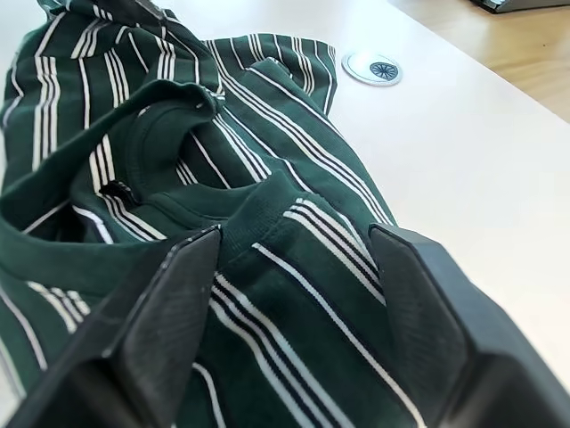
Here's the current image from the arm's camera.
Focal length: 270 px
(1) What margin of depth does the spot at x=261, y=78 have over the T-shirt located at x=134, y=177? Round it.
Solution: Close to 7 cm.
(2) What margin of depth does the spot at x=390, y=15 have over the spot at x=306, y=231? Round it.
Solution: Close to 25 cm.
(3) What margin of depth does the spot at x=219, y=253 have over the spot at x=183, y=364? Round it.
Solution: Close to 3 cm.
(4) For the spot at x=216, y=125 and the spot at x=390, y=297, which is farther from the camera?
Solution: The spot at x=216, y=125, it's more distant.
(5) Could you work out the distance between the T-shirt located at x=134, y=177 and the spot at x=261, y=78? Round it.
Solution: roughly 13 cm
